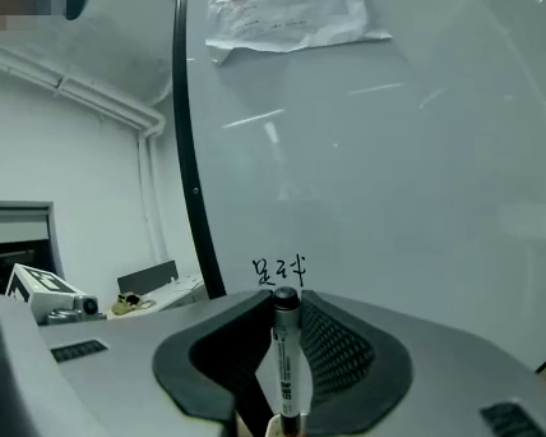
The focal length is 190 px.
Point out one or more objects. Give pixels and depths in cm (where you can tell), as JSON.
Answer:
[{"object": "paper sheet", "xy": [283, 3]}, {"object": "grey marker", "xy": [286, 366], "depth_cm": 11.5}]

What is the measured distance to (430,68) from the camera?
129mm

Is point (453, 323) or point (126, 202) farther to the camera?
point (126, 202)

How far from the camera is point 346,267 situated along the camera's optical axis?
164mm

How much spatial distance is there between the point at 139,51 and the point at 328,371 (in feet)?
10.12

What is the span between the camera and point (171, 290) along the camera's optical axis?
185.1 cm

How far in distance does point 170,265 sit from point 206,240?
2.49 meters

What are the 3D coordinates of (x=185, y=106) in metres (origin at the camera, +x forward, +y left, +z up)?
(0.187, 0.100, 0.122)

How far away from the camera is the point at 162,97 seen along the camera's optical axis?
2082 mm

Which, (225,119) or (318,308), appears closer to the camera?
(318,308)

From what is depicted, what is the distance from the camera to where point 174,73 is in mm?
189

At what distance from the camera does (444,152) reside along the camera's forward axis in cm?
13.6

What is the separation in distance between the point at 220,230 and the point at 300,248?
0.08 meters

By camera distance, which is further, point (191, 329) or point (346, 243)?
point (346, 243)

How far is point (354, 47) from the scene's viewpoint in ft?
0.48

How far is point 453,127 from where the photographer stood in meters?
0.13

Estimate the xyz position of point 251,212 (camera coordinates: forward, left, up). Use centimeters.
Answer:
(17.8, 1.9, 0.5)

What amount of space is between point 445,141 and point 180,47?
33.2 cm
